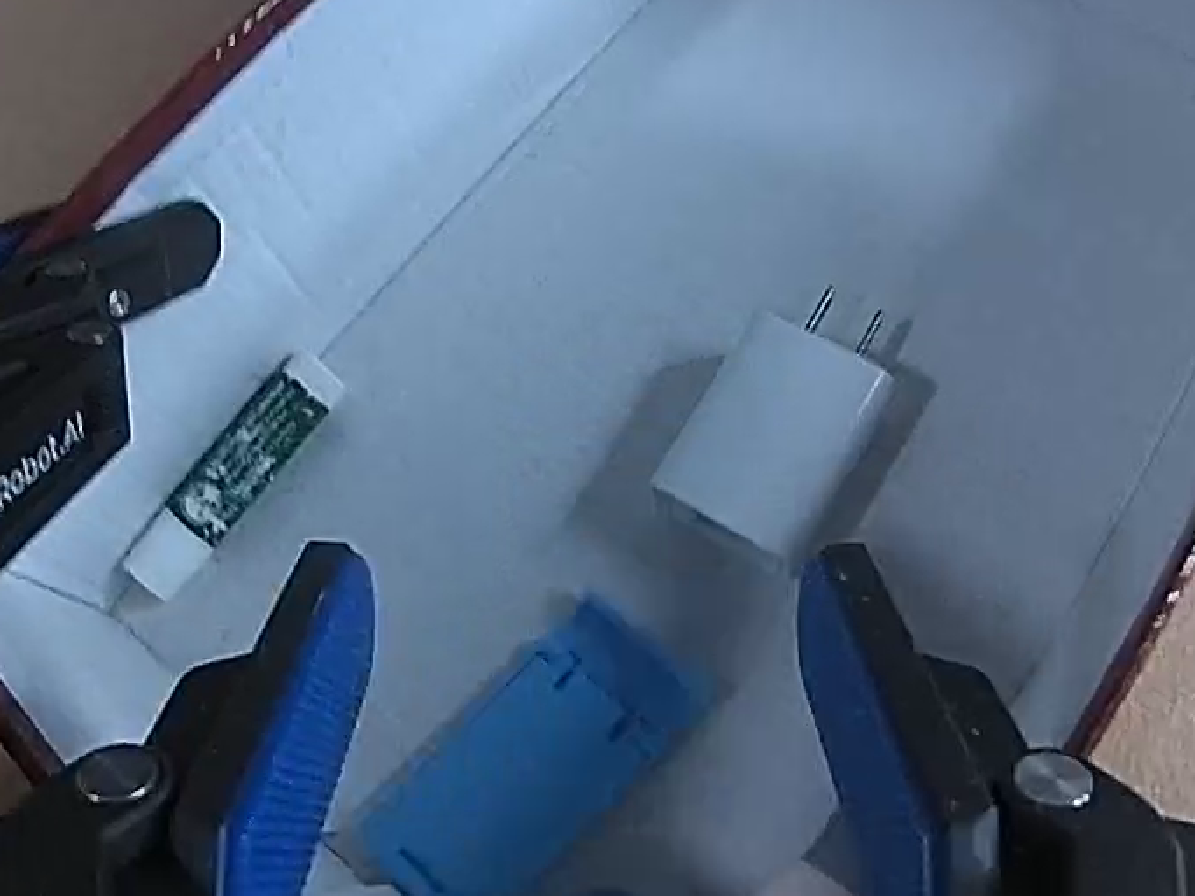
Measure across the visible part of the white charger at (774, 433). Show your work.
Physical size ~ 4.8 cm
Opposite edges: (721, 528), (830, 338)
Size in the image = sqrt((830 - 721)**2 + (528 - 338)**2) = 219 px
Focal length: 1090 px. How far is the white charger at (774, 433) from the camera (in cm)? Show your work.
Distance = focal length * physical size / size in the image = 1090 * 4.8 / 219 = 23.9 cm
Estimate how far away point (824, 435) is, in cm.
22.3
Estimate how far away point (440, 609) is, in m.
0.240
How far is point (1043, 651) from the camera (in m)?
0.213
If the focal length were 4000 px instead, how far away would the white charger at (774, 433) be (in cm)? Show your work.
Distance = focal length * physical size / size in the image = 4000 * 4.8 / 219 = 87.7 cm
